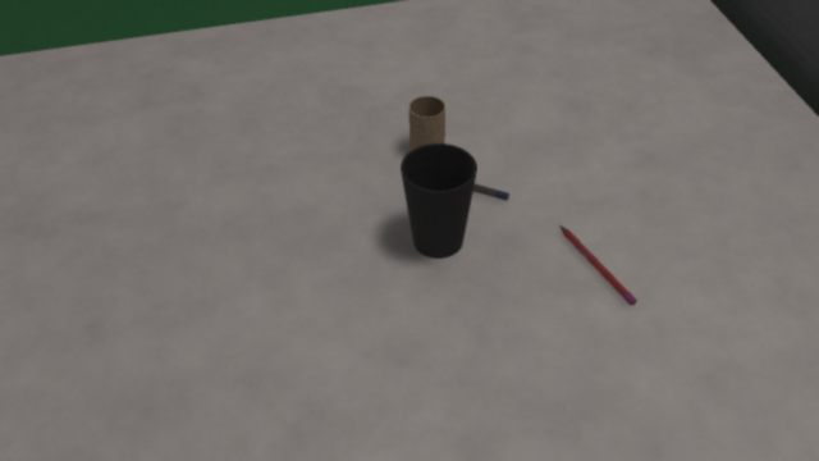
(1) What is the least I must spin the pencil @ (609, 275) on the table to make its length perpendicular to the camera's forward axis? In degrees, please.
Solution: 62 degrees.
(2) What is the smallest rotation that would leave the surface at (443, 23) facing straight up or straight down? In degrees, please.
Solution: 0 degrees.
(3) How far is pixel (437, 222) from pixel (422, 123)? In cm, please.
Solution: 15.3cm.
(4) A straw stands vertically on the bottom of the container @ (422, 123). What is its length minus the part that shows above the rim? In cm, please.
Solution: 6.0cm.
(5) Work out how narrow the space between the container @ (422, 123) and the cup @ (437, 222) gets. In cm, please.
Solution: 8.9cm.
